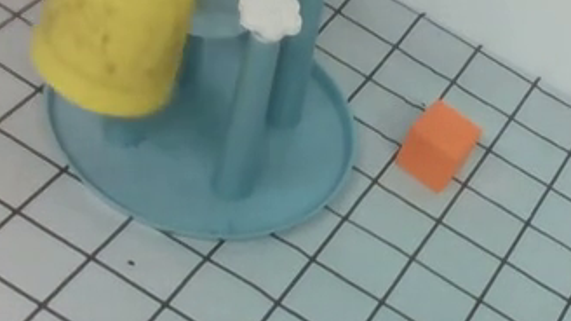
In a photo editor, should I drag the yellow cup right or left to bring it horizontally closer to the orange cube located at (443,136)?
Right.
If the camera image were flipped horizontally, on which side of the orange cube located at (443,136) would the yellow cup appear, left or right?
Right.
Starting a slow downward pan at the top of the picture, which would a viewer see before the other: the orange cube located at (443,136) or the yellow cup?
The yellow cup.
